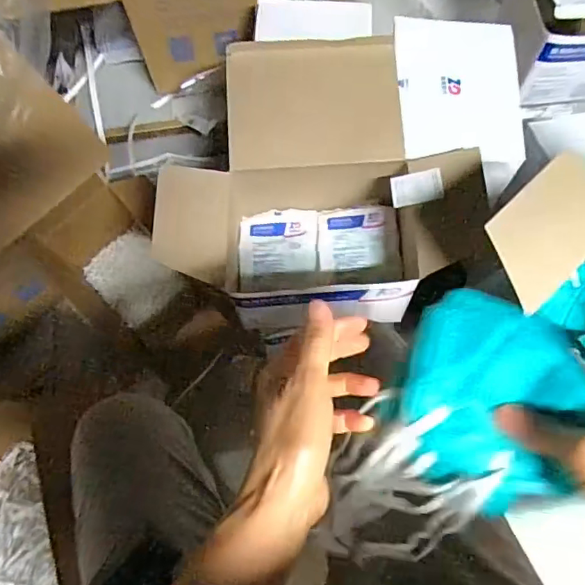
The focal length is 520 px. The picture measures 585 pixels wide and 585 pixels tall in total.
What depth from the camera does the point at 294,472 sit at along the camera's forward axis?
28.9cm

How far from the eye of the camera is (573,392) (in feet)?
1.019

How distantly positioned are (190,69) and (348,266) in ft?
1.718

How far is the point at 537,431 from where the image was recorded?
1.063 feet

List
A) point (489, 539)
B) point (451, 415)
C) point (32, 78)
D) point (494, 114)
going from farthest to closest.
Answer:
point (494, 114) > point (32, 78) > point (489, 539) > point (451, 415)

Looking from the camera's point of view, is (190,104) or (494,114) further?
(190,104)

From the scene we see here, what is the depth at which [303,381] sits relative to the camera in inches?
12.16

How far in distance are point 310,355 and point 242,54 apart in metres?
0.612

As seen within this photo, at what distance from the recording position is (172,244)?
2.244 ft

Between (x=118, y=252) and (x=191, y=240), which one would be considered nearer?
(x=191, y=240)

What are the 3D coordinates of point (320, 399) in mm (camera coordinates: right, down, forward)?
(17, 64, 310)

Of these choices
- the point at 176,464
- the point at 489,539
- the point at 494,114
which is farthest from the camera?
the point at 494,114

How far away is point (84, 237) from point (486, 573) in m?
0.838

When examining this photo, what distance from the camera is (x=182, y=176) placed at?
697mm

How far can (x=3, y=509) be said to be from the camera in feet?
2.395

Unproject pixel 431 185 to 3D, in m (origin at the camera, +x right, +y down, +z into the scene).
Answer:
(0.190, -0.146, 0.708)

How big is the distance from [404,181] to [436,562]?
0.482 m

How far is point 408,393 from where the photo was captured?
0.347 m

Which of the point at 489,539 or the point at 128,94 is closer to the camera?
the point at 489,539

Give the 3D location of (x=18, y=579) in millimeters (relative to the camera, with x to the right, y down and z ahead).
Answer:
(-361, 378, 680)

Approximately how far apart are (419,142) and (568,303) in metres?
0.308

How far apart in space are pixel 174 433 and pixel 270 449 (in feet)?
0.915

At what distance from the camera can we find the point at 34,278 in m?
0.899
